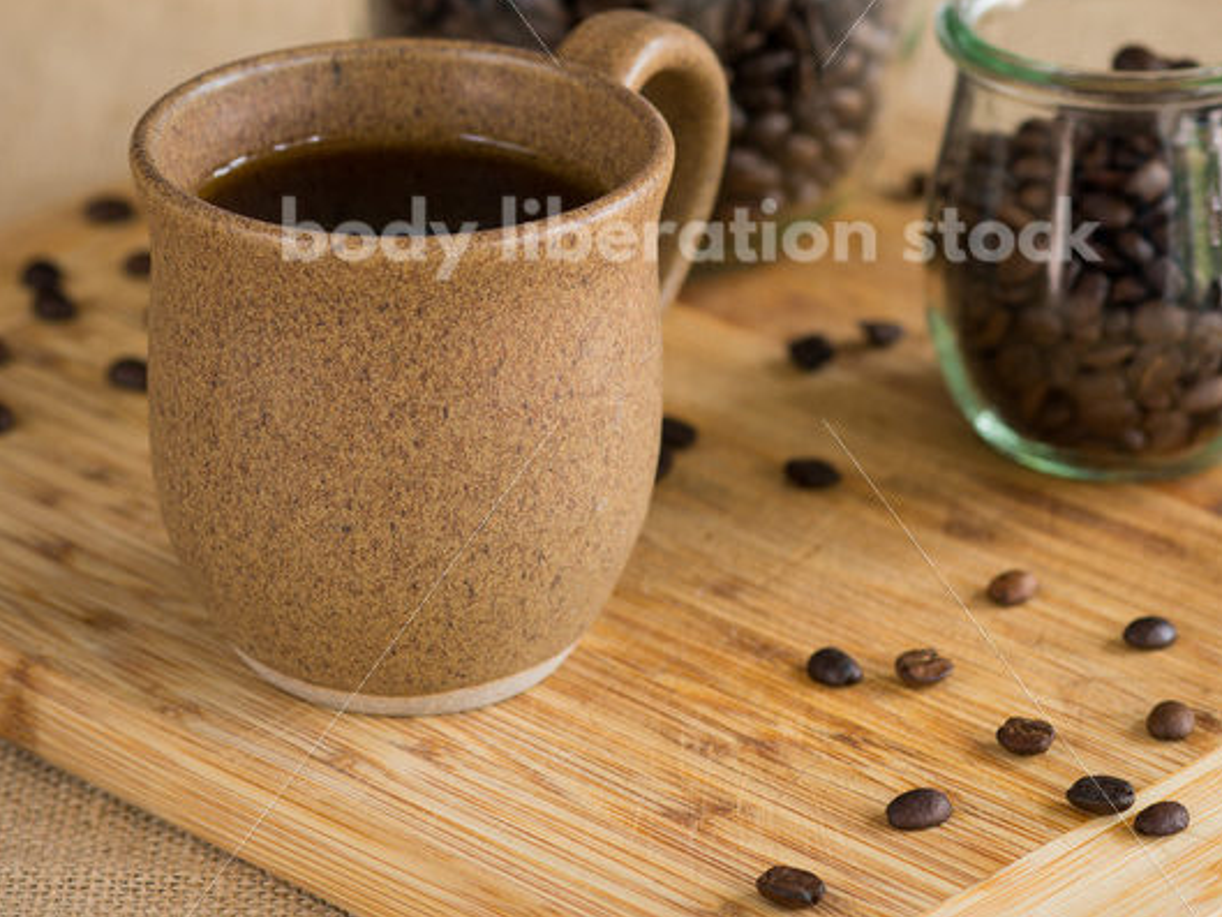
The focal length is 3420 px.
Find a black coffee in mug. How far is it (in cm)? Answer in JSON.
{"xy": [398, 183], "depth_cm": 56.0}
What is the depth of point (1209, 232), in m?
0.600
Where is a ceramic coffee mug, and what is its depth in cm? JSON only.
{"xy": [423, 379], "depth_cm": 51.7}
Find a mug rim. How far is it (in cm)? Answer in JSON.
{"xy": [407, 47], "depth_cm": 56.2}
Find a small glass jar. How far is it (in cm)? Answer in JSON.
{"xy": [1123, 206], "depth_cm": 59.8}
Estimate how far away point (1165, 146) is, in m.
0.597
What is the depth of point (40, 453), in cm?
61.6
